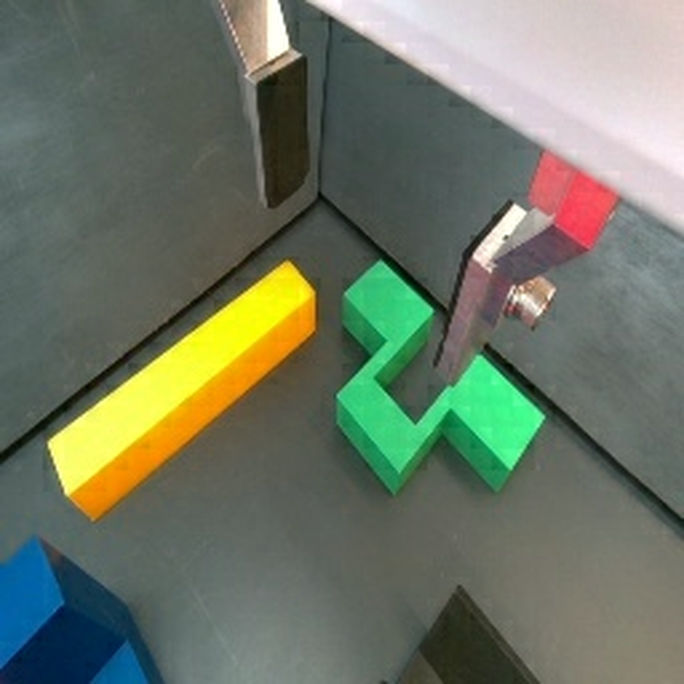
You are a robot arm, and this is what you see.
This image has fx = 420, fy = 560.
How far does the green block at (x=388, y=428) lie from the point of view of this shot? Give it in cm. Somewhere near 28.8 cm.
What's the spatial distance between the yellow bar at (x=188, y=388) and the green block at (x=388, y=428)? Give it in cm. About 14.2 cm apart.
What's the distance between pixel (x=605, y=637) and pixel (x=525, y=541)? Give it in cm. Approximately 5.8 cm.
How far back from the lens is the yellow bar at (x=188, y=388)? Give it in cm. Roughly 29.4 cm from the viewpoint.
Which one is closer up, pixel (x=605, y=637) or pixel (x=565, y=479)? Should be pixel (x=605, y=637).
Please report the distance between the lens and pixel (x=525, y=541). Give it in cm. Estimated at 28.3 cm.
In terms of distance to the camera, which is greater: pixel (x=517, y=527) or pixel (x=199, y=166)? pixel (x=199, y=166)
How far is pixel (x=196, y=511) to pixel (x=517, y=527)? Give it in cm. Straight line: 22.3 cm.
